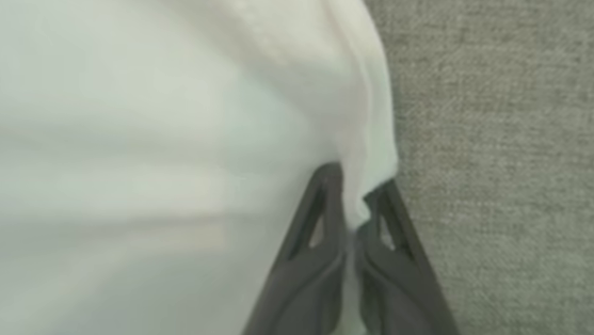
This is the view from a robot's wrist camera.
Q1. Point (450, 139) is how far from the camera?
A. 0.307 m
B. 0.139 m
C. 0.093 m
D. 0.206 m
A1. C. 0.093 m

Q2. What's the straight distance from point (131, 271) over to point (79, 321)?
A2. 0.015 m

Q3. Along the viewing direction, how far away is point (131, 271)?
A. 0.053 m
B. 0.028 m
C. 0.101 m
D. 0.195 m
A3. C. 0.101 m

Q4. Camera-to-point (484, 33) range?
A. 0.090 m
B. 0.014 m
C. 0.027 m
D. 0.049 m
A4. A. 0.090 m

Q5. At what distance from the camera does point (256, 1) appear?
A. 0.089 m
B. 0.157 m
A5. A. 0.089 m

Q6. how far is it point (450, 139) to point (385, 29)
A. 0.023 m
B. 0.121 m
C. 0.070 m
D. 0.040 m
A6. A. 0.023 m

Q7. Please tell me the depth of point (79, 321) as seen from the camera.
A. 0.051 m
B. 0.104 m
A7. B. 0.104 m

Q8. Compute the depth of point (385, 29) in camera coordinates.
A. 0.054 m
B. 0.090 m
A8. B. 0.090 m

